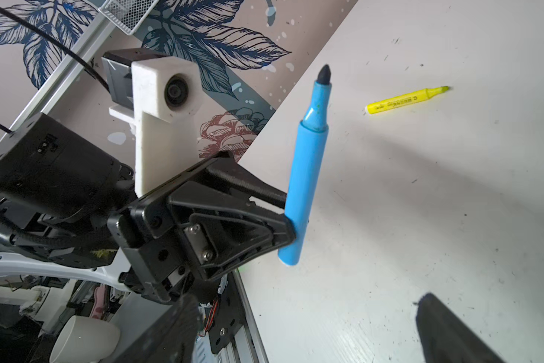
If the camera were level and pointing due north, would the yellow pen at (424, 94) be toward the east or west? -> east
Which horizontal direction in the image must a gripper holding the yellow pen at (424, 94) go to deliver it to the blue pen at (313, 130), left or right? -> left
If I tell someone to run a cable straight from the camera to one object, which needs less cable, the yellow pen at (424, 94) or the blue pen at (313, 130)? -> the blue pen
